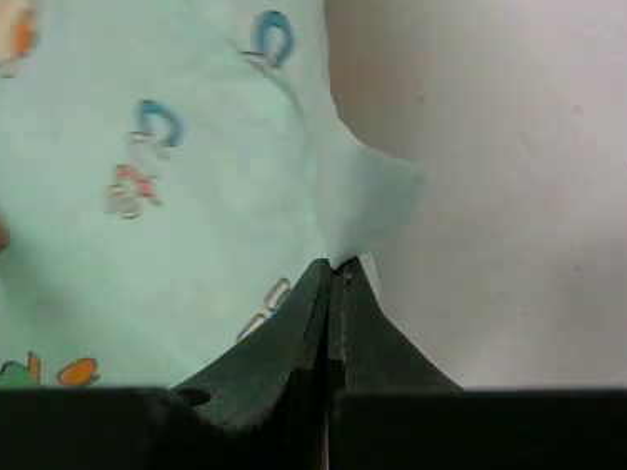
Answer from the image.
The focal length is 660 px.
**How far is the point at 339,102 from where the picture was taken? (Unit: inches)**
11.0 in

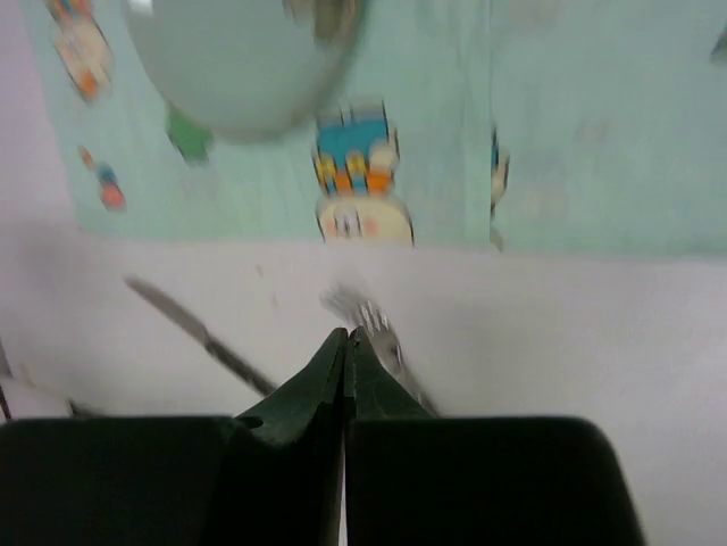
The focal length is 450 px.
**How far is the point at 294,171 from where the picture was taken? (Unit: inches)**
12.0 in

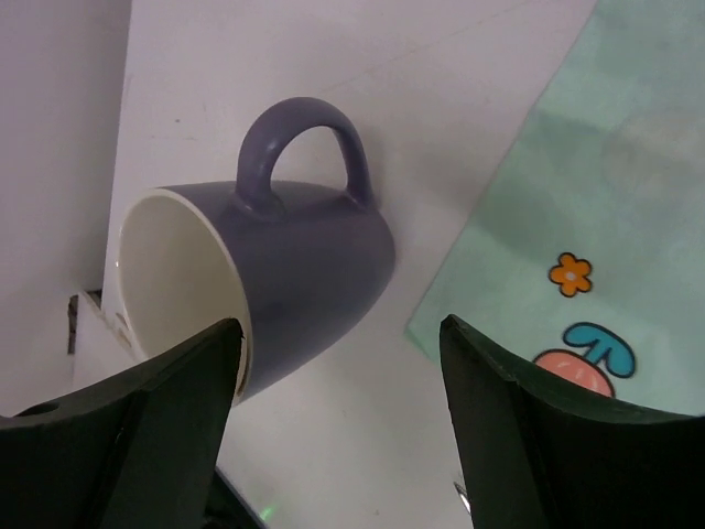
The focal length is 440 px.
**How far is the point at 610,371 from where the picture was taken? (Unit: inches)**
6.5 in

